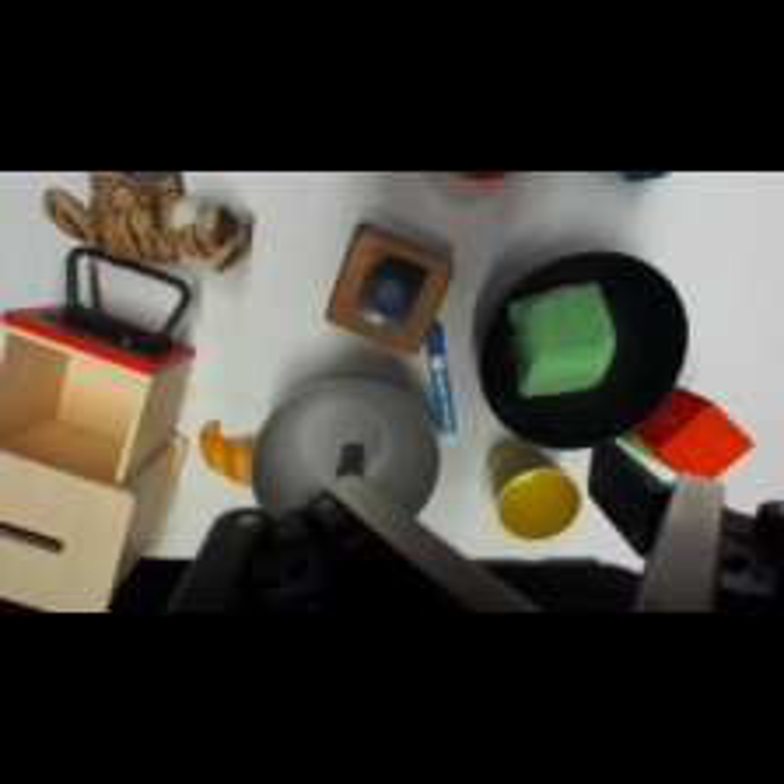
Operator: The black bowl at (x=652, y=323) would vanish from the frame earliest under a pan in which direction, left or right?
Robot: left
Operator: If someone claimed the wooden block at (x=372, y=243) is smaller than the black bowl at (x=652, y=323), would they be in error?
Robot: no
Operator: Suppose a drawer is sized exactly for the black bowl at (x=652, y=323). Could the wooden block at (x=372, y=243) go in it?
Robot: yes
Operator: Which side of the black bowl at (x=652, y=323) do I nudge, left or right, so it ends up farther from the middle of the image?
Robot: left
